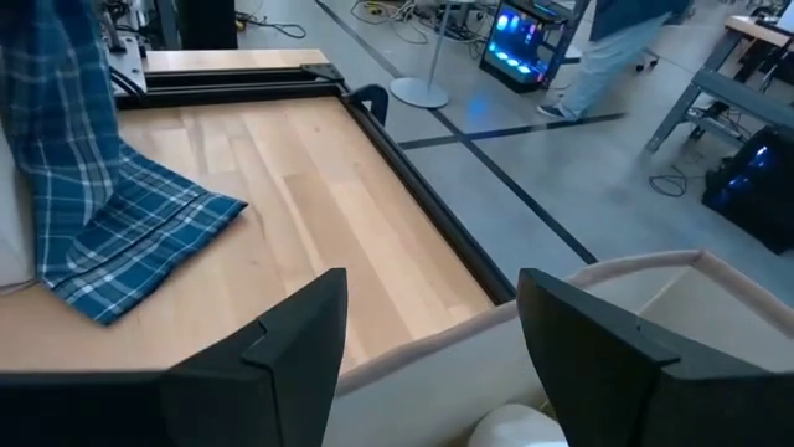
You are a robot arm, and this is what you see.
[INFO] measured depth of the plaid shirt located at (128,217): 41 centimeters
[INFO] the plaid shirt lateral offset from jaws: Left 29 centimeters
